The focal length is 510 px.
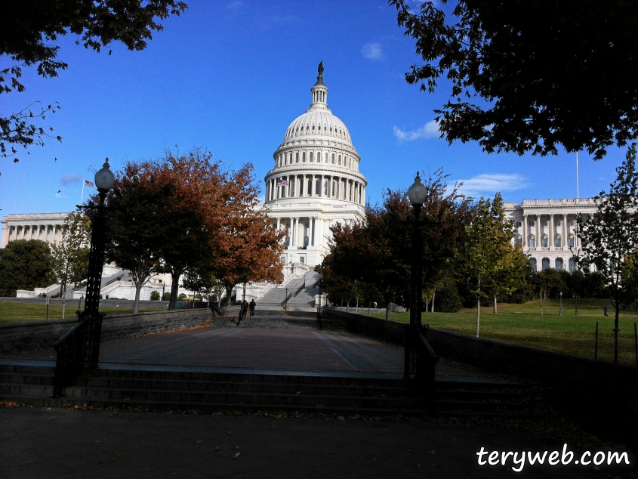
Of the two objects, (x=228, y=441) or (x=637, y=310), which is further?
(x=637, y=310)

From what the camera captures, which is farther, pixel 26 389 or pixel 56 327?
pixel 56 327

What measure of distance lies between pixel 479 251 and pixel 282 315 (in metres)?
22.2

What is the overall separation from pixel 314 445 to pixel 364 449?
28.3 inches

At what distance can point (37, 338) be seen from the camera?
1450cm

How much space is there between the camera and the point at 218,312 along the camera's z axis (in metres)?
34.2

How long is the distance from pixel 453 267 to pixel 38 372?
1604 cm

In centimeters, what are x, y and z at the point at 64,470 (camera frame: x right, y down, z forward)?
(-300, 272, 607)

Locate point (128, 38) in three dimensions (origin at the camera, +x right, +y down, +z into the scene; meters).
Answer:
(-4.00, -4.22, 10.82)

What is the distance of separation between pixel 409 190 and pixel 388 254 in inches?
453

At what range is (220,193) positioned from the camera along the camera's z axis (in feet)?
103

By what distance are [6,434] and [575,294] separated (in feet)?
228

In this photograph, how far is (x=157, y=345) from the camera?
657 inches

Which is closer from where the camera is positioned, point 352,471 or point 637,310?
point 352,471

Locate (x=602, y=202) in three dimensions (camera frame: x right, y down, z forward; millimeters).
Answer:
(7134, -921, 12957)

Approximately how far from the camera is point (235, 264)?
32.3m

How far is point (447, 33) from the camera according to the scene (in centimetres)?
974

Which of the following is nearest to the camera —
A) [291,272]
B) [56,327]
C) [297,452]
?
[297,452]

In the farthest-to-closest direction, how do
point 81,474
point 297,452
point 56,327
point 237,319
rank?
point 237,319
point 56,327
point 297,452
point 81,474

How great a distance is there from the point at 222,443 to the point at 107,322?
39.5ft

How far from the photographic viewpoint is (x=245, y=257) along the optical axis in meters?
32.2

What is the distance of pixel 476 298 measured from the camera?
2290 cm

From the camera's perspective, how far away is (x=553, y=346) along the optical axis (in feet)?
54.3
